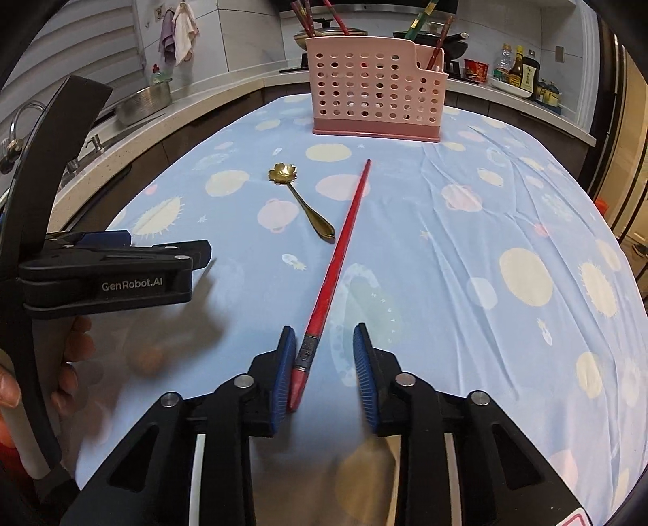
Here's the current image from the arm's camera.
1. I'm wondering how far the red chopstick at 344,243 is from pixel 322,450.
126 mm
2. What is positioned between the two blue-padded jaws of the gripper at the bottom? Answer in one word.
Chopstick
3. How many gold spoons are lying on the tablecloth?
There is one gold spoon on the tablecloth.
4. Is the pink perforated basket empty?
No, it has sticks in it.
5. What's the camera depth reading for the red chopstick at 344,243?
169 mm
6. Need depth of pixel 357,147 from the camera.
275 mm
